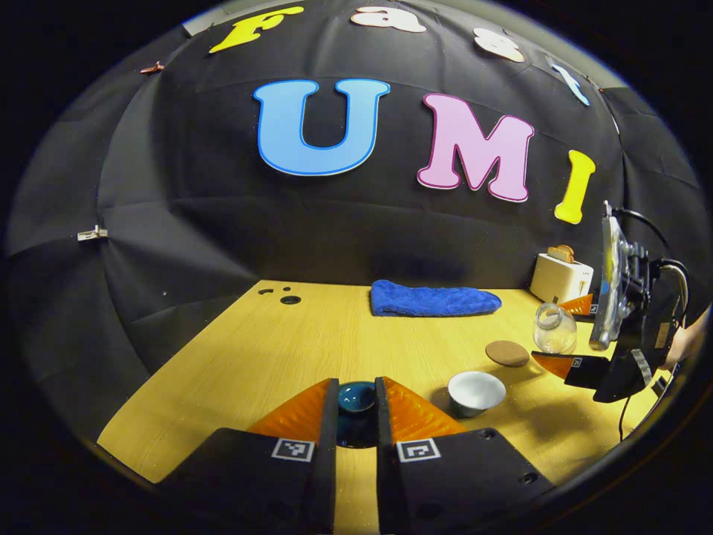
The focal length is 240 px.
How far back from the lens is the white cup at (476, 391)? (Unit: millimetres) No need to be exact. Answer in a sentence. I'd estimate 242 mm.
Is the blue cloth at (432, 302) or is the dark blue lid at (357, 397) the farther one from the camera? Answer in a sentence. The blue cloth is the farther one.
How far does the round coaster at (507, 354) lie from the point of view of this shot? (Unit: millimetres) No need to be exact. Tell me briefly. 370 mm or so.
